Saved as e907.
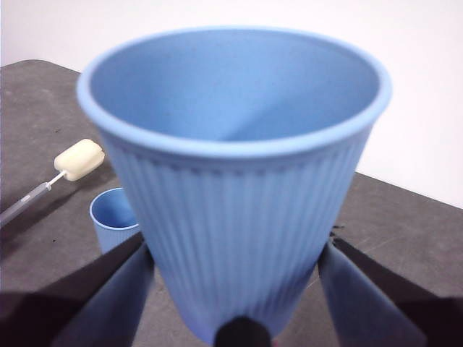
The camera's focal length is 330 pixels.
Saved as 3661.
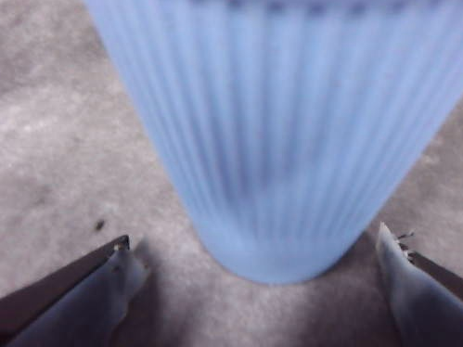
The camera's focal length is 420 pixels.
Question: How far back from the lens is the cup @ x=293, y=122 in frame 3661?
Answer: The depth at the cup @ x=293, y=122 in frame 3661 is 5.7 cm.

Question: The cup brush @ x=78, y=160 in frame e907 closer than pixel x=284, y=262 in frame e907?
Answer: No.

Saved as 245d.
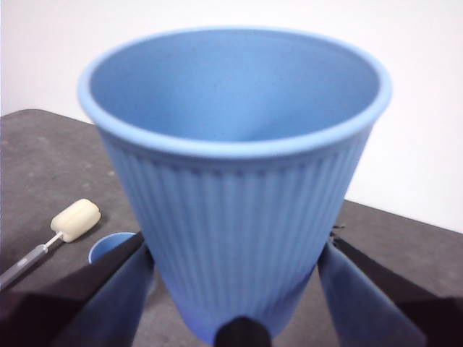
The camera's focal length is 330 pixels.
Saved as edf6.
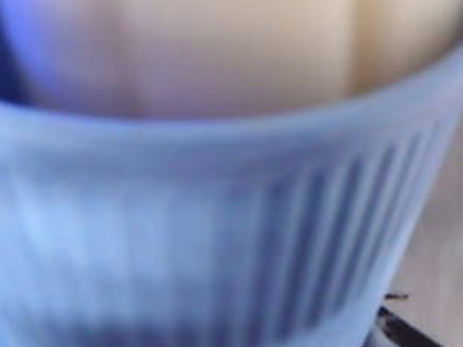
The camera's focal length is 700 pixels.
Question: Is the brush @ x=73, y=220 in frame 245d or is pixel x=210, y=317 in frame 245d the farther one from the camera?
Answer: Of the pair the brush @ x=73, y=220 in frame 245d and pixel x=210, y=317 in frame 245d, the one farther out is the brush @ x=73, y=220 in frame 245d.

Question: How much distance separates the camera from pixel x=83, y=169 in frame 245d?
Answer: Measured from the camera, pixel x=83, y=169 in frame 245d is 76.8 cm away.

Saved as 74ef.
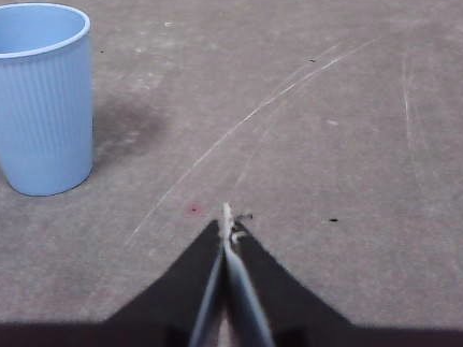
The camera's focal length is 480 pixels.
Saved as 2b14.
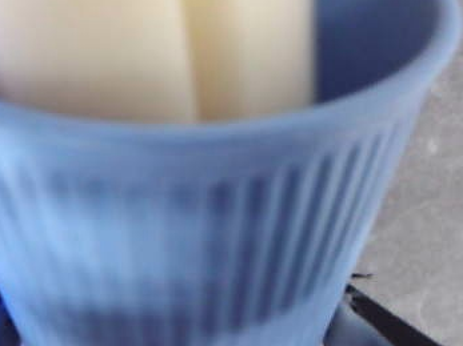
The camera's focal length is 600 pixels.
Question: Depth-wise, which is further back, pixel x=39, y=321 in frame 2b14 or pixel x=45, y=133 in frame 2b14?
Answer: Of pixel x=39, y=321 in frame 2b14 and pixel x=45, y=133 in frame 2b14, the one with the larger depth is pixel x=39, y=321 in frame 2b14.

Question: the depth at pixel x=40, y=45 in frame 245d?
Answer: Pixel x=40, y=45 in frame 245d sits 89.2 cm from the camera.

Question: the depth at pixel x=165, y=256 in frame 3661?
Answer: Relative to the camera, pixel x=165, y=256 in frame 3661 sits at a depth of 13.7 cm.

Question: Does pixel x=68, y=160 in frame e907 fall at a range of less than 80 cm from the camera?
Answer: Yes.

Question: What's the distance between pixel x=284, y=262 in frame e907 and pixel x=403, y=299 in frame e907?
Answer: Pixel x=284, y=262 in frame e907 and pixel x=403, y=299 in frame e907 sit about 3.0 cm from each other.

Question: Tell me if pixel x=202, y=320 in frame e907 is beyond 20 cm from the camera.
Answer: No.

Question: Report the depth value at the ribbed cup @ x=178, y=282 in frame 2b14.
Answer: The estimated depth of the ribbed cup @ x=178, y=282 in frame 2b14 from the camera is 7.4 cm.

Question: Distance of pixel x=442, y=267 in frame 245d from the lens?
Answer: The camera sees pixel x=442, y=267 in frame 245d at a depth of 68.9 cm.

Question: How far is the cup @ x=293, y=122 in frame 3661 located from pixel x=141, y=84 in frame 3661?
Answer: The vector from the cup @ x=293, y=122 in frame 3661 to pixel x=141, y=84 in frame 3661 has a length of 2.4 cm.

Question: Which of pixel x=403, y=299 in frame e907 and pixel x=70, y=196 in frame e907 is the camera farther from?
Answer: Ranking pixel x=403, y=299 in frame e907 and pixel x=70, y=196 in frame e907 by depth, the farther comes out as pixel x=70, y=196 in frame e907.

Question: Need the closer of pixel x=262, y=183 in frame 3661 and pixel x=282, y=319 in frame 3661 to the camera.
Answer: From the camera's viewpoint, the closer of pixel x=262, y=183 in frame 3661 and pixel x=282, y=319 in frame 3661 is pixel x=262, y=183 in frame 3661.

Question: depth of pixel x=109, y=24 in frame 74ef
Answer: The depth of pixel x=109, y=24 in frame 74ef is 56.4 cm.

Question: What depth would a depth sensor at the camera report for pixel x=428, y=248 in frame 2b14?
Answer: From the lens, pixel x=428, y=248 in frame 2b14 is about 28.6 cm away.

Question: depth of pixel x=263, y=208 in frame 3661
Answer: Pixel x=263, y=208 in frame 3661 lies at roughly 8.0 cm from the camera.

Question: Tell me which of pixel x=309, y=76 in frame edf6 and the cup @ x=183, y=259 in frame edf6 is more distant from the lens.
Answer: Ranking pixel x=309, y=76 in frame edf6 and the cup @ x=183, y=259 in frame edf6 by depth, the farther comes out as pixel x=309, y=76 in frame edf6.

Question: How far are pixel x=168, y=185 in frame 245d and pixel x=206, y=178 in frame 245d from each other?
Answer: Measured point to point, pixel x=168, y=185 in frame 245d and pixel x=206, y=178 in frame 245d are 0.9 cm apart.

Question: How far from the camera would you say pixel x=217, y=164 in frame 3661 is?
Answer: The depth at pixel x=217, y=164 in frame 3661 is 7.1 cm.

